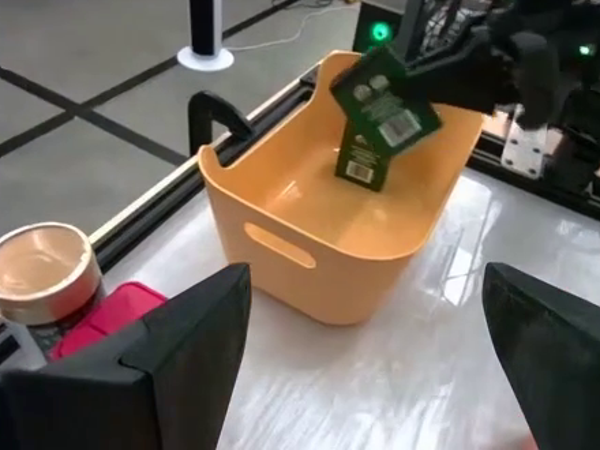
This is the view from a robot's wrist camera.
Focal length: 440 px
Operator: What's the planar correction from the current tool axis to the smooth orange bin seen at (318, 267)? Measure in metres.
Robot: 0.020 left and 0.092 down
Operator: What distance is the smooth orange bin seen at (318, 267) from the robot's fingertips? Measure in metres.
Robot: 0.208
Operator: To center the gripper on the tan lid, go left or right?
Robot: left
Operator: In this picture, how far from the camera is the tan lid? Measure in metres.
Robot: 0.256
